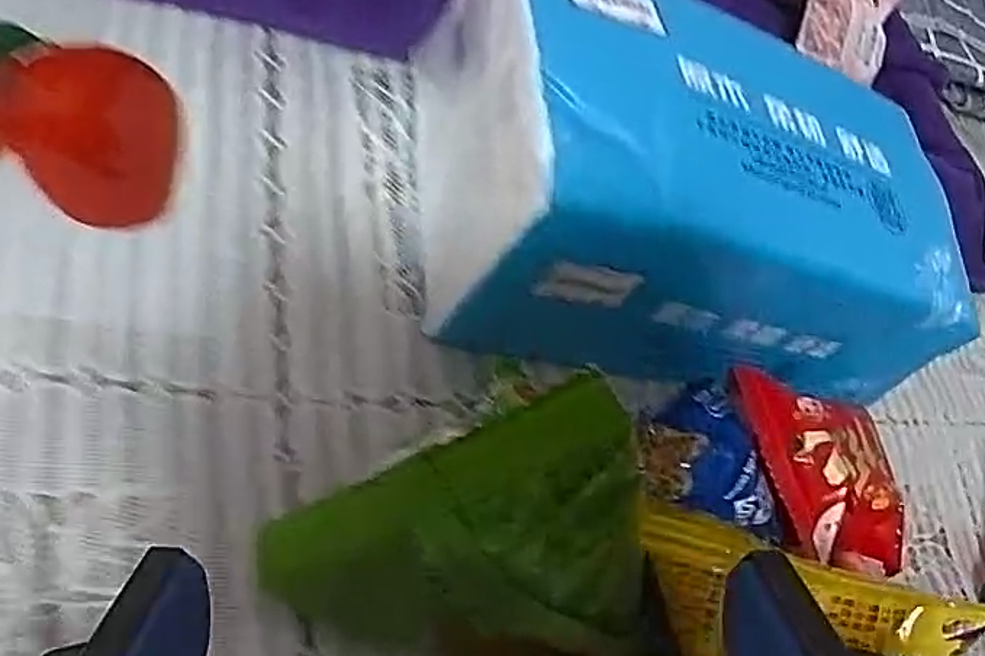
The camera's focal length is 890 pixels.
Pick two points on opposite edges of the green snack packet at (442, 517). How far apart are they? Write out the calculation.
Actual size: about 5.9 cm
Opposite edges: (280, 517), (637, 517)
Size in the image = 637 - 280 = 357 px
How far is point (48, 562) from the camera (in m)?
0.14
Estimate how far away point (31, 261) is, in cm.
16.3
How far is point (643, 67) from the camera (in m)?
0.19
